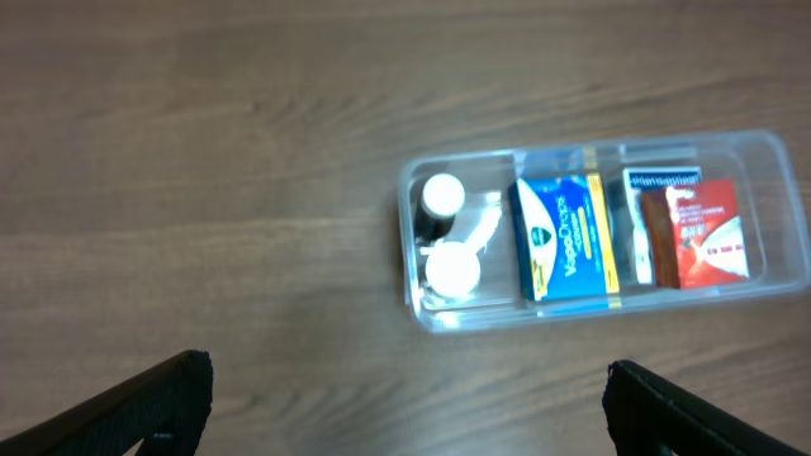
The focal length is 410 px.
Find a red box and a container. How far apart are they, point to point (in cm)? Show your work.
Red box: pixel (691, 215), depth ≈ 34.1 cm
Container: pixel (739, 156), depth ≈ 35.4 cm
Offset across the image ≈ 7.3 cm
Depth offset = 35.4 - 34.1 = 1.3 cm
Straight-line distance = sqrt(offset across the image^2 + depth offset^2) = sqrt(7.3^2 + 1.3^2) = 7.4 cm
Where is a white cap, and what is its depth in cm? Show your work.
Position in the image: (444, 190)
Edge pixels: (442, 174), (442, 218)
Apparent size = 218 - 174 = 44 px
Real size ≈ 3.2 cm
Depth = focal length * real size / apparent size = 410 * 3.2 / 44 = 29.8 cm
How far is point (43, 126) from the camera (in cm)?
39.5
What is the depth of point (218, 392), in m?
0.369
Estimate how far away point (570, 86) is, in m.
0.438
